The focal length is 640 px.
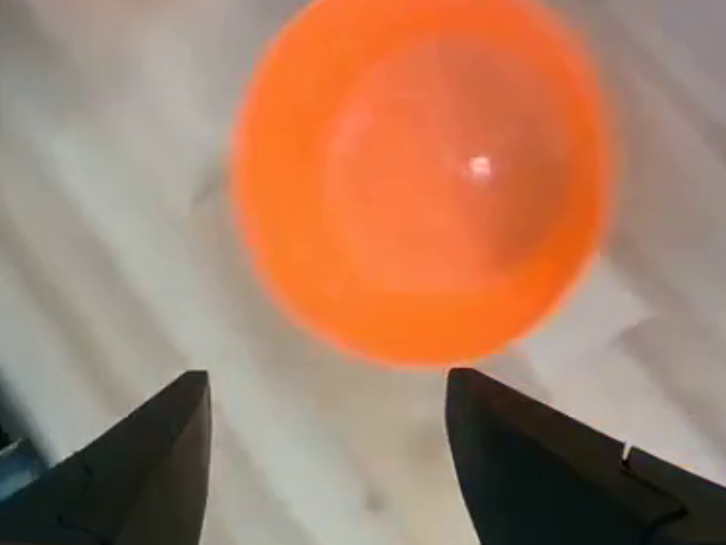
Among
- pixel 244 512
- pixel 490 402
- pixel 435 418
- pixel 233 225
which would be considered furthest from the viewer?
pixel 244 512

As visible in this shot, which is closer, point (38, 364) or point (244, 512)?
point (244, 512)

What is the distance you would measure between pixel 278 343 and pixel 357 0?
146 millimetres

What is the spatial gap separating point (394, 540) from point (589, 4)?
0.214 meters

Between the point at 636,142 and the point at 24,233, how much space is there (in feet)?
0.995

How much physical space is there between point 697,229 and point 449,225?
7.5cm

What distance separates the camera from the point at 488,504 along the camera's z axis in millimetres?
92

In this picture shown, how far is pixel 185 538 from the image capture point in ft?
0.270

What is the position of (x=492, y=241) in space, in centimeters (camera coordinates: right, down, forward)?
(4.4, -1.1, 22.8)

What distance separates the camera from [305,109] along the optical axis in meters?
0.224

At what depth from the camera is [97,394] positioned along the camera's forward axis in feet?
1.111

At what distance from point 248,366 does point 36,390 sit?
0.163 meters

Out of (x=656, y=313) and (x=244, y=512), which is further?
(x=244, y=512)

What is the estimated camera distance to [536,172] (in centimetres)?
22.0

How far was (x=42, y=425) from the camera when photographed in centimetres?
36.5

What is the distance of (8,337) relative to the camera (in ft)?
1.192

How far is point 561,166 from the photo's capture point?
0.711ft

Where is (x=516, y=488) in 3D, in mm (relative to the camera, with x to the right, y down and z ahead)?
(19, 28, 84)

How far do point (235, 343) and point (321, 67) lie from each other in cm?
13.4

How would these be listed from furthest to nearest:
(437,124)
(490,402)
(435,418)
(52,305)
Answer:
1. (52,305)
2. (435,418)
3. (437,124)
4. (490,402)

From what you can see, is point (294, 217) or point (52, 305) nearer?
point (294, 217)

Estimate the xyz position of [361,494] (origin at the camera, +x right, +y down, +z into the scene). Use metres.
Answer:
(-0.001, 0.097, 0.277)

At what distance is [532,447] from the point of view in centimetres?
8.0
